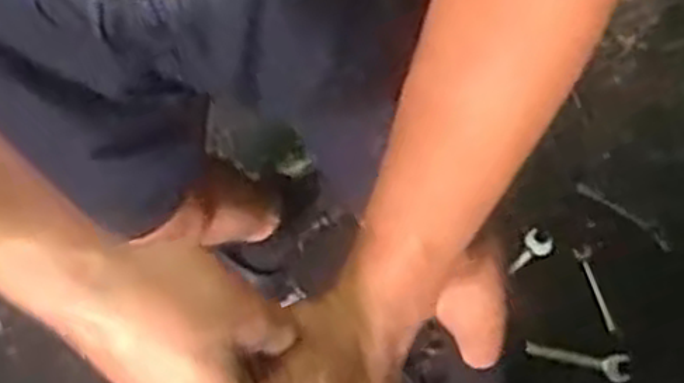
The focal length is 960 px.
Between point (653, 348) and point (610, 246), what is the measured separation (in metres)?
0.162

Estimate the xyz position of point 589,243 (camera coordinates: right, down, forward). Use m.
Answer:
(0.365, 0.077, 1.405)

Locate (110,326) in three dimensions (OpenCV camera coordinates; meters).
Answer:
(-0.088, 0.051, 0.371)

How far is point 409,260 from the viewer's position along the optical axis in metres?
0.452

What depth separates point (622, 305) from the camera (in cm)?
136.9

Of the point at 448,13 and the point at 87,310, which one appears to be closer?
the point at 87,310

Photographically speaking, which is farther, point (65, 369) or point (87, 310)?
point (65, 369)

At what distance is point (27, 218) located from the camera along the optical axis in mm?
364

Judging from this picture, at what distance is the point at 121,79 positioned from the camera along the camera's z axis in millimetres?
579

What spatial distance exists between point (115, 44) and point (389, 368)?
0.247 meters

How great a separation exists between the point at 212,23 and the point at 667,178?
1072mm

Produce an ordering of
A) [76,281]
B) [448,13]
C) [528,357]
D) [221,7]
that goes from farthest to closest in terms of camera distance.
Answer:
[528,357], [221,7], [448,13], [76,281]

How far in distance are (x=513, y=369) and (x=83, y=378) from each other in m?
0.606

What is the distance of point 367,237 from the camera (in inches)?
18.13

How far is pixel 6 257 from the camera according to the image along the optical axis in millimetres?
362

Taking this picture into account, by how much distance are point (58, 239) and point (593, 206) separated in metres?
1.164

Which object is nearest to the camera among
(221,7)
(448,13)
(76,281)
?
(76,281)

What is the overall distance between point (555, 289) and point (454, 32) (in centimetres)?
101.0

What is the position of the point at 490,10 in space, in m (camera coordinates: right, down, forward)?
(0.065, -0.080, 0.422)

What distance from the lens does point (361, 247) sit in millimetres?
463

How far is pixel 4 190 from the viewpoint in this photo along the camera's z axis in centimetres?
36.9

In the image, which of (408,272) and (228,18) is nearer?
(408,272)

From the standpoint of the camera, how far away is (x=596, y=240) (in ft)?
4.613
